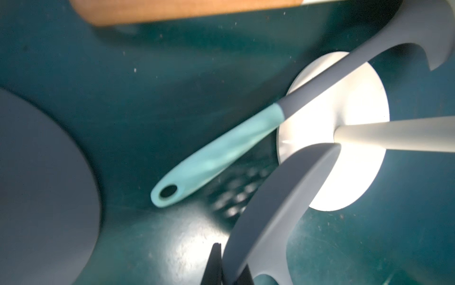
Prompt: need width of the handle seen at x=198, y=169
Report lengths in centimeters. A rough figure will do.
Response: 2 cm

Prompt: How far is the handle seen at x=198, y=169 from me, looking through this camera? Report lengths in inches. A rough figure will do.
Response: 5 in

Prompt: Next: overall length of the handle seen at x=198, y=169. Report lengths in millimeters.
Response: 115 mm

